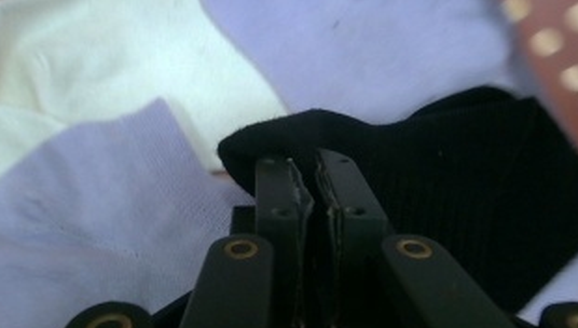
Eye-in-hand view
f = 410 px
<question>Note to self: check how much farther the lilac sock at (357,12) is from the camera than the black sock at (468,168). [centimeters]</question>
<answer>by 3.0 cm</answer>
<question>How far does the surface at (140,131) lie from the point of view of this shot, in centimeters?</question>
<answer>13.5 cm from the camera.</answer>
<question>Does the camera see the surface at (226,302) from a shorter distance than the surface at (284,131)? Reply YES or NO.</question>
<answer>YES</answer>
<question>Which is the more faraway one, the surface at (509,47) or the surface at (118,226)?</question>
<answer>It would be the surface at (509,47).</answer>
<question>I want to know how far the surface at (94,187) is from the camera. [centimeters]</question>
<answer>About 12.7 cm from the camera.</answer>
